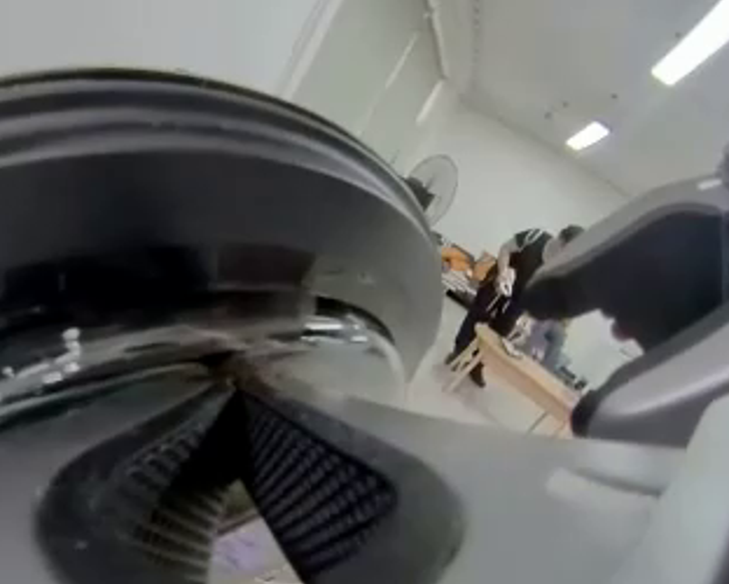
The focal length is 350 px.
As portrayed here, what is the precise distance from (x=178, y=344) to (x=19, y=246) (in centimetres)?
5.7

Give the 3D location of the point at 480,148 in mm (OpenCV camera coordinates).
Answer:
(1460, -1635, 4201)

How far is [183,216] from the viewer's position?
0.092 meters

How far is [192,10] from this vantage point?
2.395 feet

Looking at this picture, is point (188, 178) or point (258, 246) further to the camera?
point (258, 246)

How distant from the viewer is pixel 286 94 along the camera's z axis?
137.0 cm

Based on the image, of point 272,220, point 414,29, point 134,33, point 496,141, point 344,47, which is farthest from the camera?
point 496,141

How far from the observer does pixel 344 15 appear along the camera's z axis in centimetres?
150.5

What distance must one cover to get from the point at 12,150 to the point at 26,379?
6.9cm

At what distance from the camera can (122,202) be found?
0.257ft

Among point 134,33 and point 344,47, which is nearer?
point 134,33

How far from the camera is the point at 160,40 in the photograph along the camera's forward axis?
0.704 m

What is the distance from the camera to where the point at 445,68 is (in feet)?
11.874

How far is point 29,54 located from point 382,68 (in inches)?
91.38

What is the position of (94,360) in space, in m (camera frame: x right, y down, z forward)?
(-0.077, 0.025, 0.085)

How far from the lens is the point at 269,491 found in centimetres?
10.1

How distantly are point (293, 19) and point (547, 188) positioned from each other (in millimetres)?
3852

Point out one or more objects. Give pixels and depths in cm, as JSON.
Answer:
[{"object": "door", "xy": [78, 225], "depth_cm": 7.3}]
